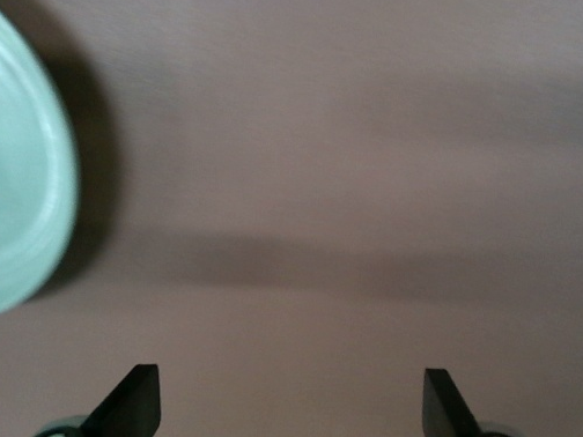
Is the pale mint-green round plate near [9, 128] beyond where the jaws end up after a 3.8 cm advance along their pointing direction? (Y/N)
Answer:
Y
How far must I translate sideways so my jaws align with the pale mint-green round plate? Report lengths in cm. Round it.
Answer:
Left 16 cm
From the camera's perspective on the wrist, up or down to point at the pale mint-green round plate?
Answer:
Up
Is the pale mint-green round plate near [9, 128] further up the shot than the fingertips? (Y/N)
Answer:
Y
